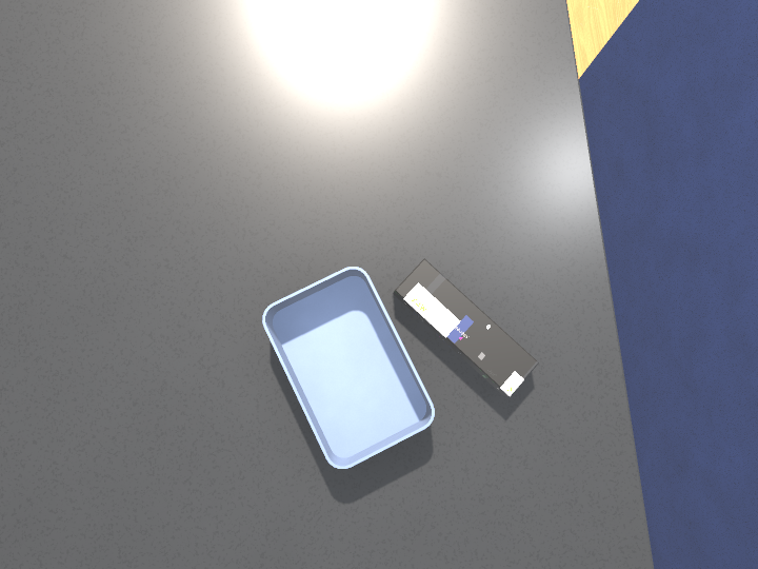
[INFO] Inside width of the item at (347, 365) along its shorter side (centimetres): 7 cm
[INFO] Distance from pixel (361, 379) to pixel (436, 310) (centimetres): 7 cm
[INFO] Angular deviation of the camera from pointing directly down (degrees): 8 deg
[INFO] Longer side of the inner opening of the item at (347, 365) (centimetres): 11 cm
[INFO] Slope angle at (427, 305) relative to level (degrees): 0 deg
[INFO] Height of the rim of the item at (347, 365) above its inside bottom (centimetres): 3 cm
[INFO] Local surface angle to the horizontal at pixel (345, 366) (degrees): 0 deg
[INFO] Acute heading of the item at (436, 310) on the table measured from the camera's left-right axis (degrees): 43 deg
